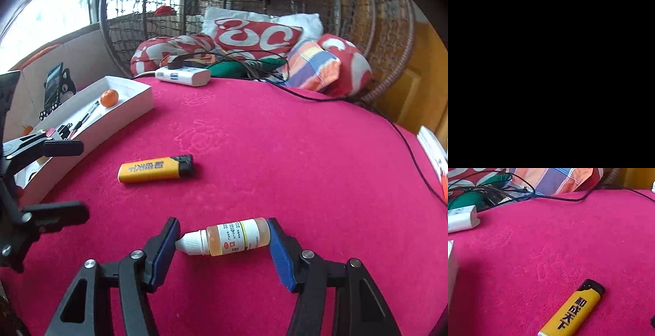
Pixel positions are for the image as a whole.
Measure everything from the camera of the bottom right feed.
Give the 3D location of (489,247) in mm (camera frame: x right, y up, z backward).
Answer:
(-86, 9, -243)

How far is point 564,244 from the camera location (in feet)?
0.82

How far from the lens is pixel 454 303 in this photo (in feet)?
0.55

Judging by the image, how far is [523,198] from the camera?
417 mm

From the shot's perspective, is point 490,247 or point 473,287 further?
point 490,247

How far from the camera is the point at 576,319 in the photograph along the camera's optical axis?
14.6 centimetres

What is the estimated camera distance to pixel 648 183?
22.94 inches

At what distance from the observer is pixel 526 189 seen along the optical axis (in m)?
0.48

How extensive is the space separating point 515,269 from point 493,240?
0.07 m

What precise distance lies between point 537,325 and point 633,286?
0.390 feet

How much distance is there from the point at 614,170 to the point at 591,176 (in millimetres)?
114

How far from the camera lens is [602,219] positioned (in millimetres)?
320

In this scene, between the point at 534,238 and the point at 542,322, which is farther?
the point at 534,238

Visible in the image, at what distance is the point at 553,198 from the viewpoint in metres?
0.34

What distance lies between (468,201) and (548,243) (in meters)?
0.28

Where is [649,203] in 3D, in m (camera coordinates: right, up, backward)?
(0.253, 0.143, -0.424)
